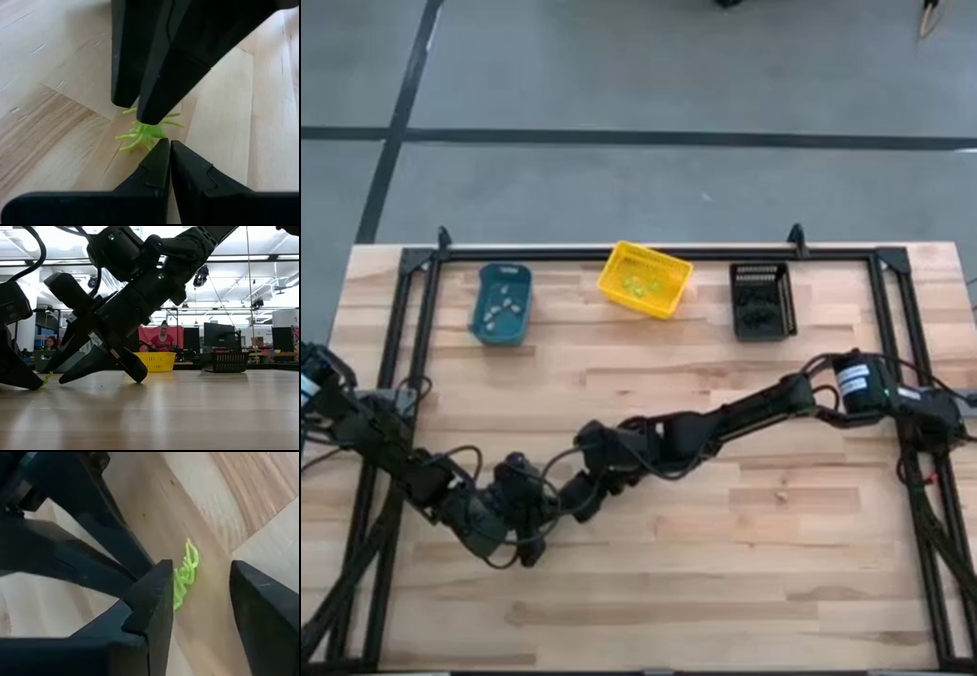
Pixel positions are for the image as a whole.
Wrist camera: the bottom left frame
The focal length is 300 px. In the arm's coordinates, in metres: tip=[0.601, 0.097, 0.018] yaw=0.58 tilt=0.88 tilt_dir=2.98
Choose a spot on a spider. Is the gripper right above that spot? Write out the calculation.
Spider: pixel (186, 576)
Spot straight below the gripper: (223, 579)
Error right in the image ≈ -0.017 m
Error up in the image ≈ 0.001 m
Image right, in the arm's axes = (cos(yaw), sin(yaw)) = (cos(0.58), sin(0.58)) = (0.836, 0.548)
Image up, in the arm's axes = (-sin(yaw), cos(yaw)) = (-0.548, 0.836)
Move = error right × image right + error up × image up = -0.017 × (0.836, 0.548) + 0.001 × (-0.548, 0.836) = (-0.015, -0.008) m
Target = tip + move = (0.601, 0.097) + (-0.015, -0.008) = (0.586, 0.089) m
Length of the move = √((-0.015)² + (-0.008)²) = 0.017 m
Lined up (within 0.02 m)? 0.017 < 0.02, so yes
